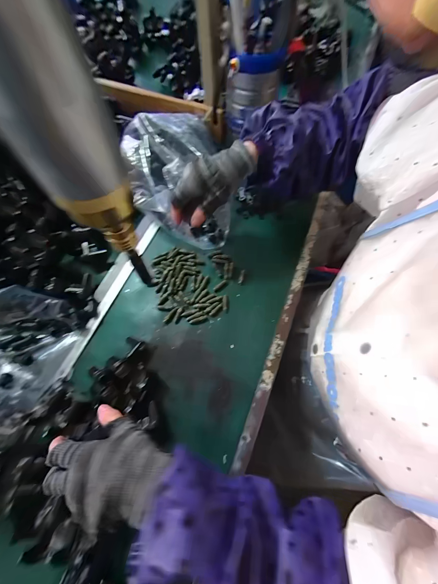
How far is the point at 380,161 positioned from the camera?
0.794 ft

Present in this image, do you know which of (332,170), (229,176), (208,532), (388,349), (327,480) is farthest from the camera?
(327,480)

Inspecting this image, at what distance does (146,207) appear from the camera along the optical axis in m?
0.394

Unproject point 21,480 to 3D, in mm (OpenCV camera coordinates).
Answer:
(-231, 223, 263)

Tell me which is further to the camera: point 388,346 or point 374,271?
point 374,271

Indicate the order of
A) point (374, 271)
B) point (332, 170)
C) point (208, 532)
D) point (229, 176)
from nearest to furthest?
1. point (208, 532)
2. point (374, 271)
3. point (229, 176)
4. point (332, 170)

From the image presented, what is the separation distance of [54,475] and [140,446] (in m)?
0.085

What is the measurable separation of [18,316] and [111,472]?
296 millimetres

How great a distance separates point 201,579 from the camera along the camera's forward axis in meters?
0.147

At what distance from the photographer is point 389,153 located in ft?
0.770

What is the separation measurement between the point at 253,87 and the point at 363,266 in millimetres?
372

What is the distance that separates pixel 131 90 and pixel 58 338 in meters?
0.535

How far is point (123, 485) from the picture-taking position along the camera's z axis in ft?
0.608

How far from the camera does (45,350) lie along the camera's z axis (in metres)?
0.344

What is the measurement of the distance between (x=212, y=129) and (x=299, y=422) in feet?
2.007

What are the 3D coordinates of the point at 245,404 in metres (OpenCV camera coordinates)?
(0.039, 0.163, 0.314)

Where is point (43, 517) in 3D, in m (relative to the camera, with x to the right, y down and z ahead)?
(-0.190, 0.247, 0.240)

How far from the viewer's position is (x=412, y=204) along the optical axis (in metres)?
0.216

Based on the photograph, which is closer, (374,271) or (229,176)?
(374,271)

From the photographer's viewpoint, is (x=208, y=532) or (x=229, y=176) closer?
(x=208, y=532)

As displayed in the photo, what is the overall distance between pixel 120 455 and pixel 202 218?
283mm

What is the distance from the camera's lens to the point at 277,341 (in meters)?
0.347

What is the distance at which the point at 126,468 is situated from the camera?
19.1cm
